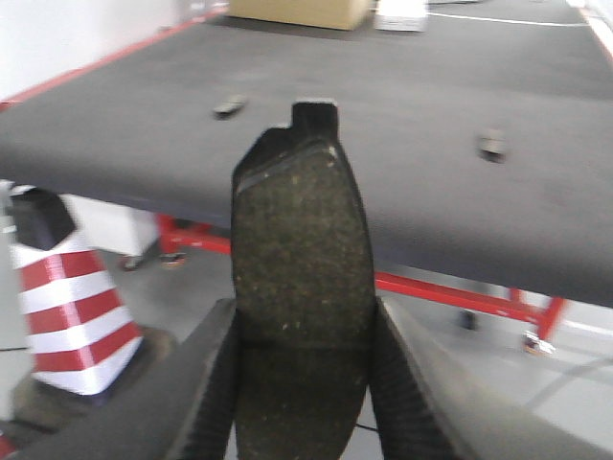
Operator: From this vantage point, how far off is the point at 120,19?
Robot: It's about 134.8 cm away.
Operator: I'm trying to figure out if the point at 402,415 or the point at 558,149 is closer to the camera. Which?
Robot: The point at 402,415 is closest.
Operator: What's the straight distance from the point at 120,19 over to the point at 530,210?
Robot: They're about 120.1 cm apart.
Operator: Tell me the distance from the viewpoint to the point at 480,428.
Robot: Its depth is about 6.6 cm.
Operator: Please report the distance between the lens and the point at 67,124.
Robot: Close to 93.1 cm.
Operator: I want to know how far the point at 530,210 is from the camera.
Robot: Approximately 70.1 cm.
